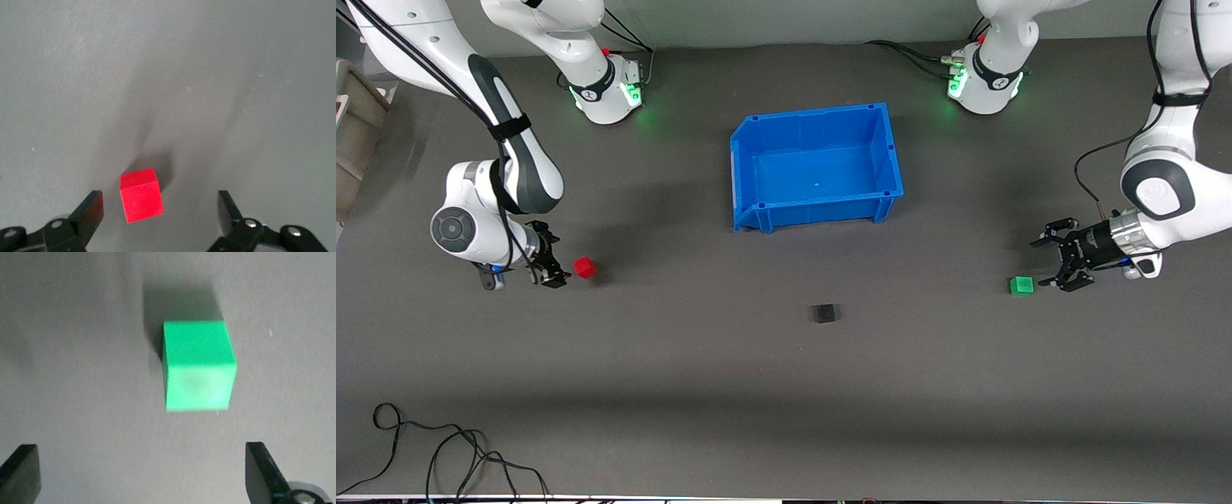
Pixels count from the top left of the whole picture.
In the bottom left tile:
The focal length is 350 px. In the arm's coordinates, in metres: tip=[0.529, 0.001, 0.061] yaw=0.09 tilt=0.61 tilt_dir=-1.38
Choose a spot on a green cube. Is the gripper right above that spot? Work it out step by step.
Green cube: pixel (198, 365)
Spot straight below the gripper: (140, 363)
Offset right in the picture ≈ 0.030 m
Offset up in the picture ≈ 0.029 m
Picture right, in the arm's axes = (cos(yaw), sin(yaw)) = (cos(0.09), sin(0.09)) = (0.996, 0.090)
Picture up, in the arm's axes = (-sin(yaw), cos(yaw)) = (-0.090, 0.996)
Move = offset right × picture right + offset up × picture up = 0.030 × (0.996, 0.090) + 0.029 × (-0.090, 0.996) = (0.027, 0.032) m
Goal = tip + move = (0.529, 0.001) + (0.027, 0.032) = (0.556, 0.033) m
Length of the move = √(0.027² + 0.032²) = 0.042 m
Lined up (within 0.02 m)? 0.042 ≥ 0.02, so no
